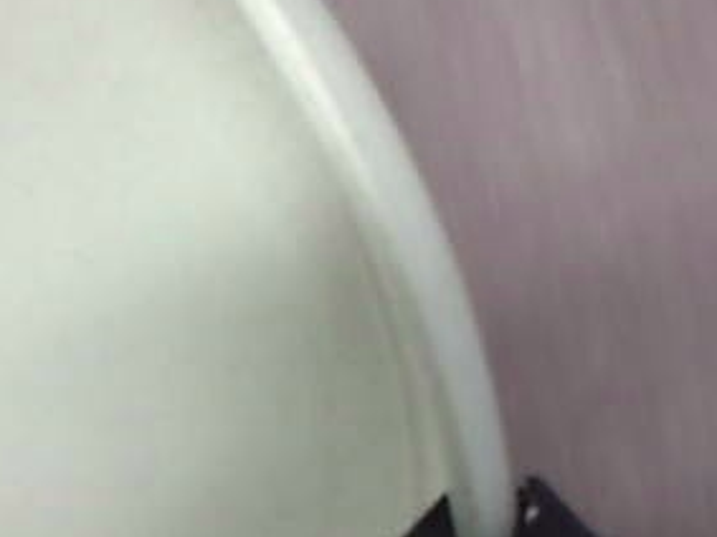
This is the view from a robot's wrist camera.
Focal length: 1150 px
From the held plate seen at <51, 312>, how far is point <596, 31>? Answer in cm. 24.2 cm
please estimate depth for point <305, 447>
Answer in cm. 14.7 cm
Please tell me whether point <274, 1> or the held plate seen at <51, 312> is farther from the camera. the held plate seen at <51, 312>
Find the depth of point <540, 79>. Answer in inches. 14.7 in
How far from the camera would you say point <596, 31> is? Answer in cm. 36.3 cm
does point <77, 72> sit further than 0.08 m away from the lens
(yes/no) yes
